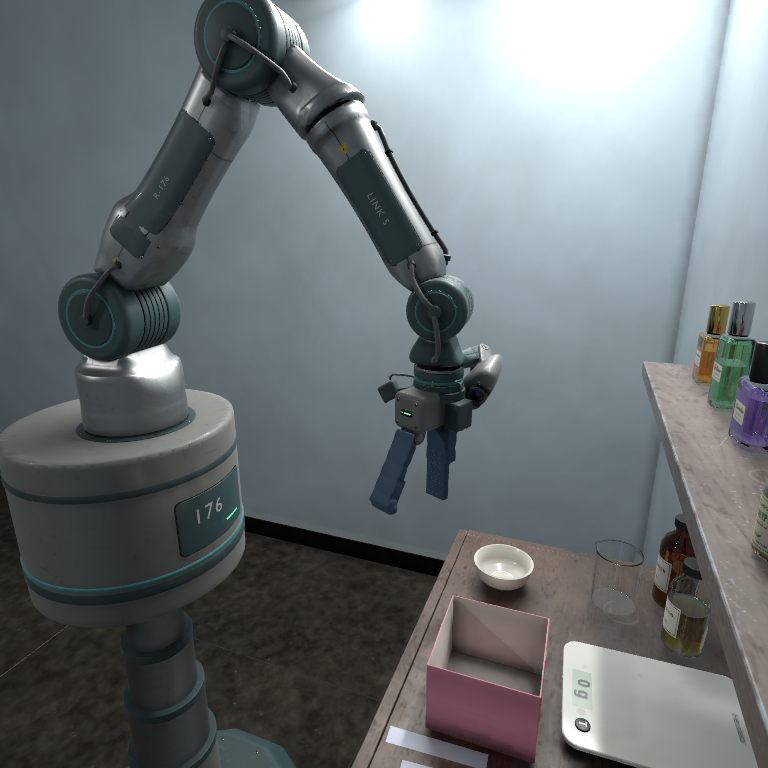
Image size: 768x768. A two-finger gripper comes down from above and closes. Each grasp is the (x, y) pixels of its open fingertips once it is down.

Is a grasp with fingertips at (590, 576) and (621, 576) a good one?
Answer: No

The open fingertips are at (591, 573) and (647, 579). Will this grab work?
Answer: Yes

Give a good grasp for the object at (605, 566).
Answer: [[587, 570], [648, 584]]

